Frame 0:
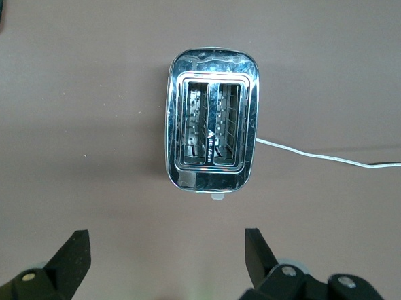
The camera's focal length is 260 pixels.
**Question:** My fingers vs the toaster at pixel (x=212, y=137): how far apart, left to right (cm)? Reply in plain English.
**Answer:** The lateral offset of the toaster at pixel (x=212, y=137) from the gripper fingertips is 5.9 cm right.

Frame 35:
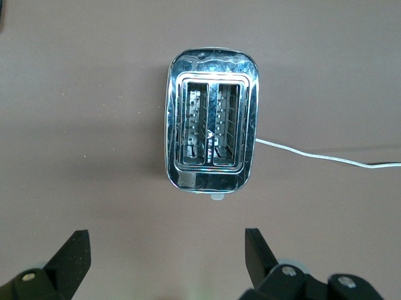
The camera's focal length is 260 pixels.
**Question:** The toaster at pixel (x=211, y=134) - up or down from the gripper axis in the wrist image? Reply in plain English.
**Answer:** For the jaws to point directly at the toaster at pixel (x=211, y=134), the camera frame direction is up.

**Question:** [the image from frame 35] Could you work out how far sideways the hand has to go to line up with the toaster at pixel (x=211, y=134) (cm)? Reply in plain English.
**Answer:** The side-to-side move that centers the gripper on the toaster at pixel (x=211, y=134) is 5.7 cm right.

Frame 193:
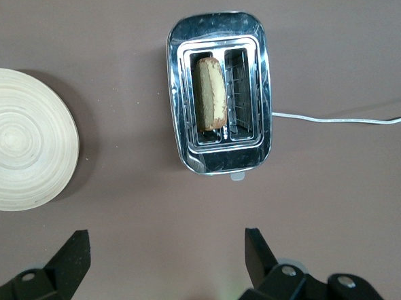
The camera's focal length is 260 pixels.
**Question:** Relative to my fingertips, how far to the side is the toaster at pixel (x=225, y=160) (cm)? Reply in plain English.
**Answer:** The lateral shift required before the jaws line up with the toaster at pixel (x=225, y=160) is 7.6 cm right.

